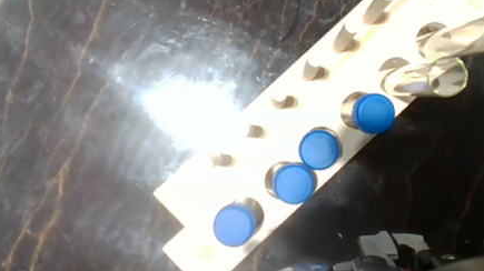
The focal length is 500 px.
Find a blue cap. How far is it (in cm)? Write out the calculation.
Location: (374, 108)
Endpoints: (353, 113), (394, 113)
Size in pixels = 394 - 353 = 41 px
Actual size: about 2.1 cm
Distance = focal length * actual size / size in pixels = 500 * 2.1 / 41 = 25.6 cm
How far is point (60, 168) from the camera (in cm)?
35.0
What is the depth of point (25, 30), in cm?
34.7
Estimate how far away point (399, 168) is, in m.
0.369
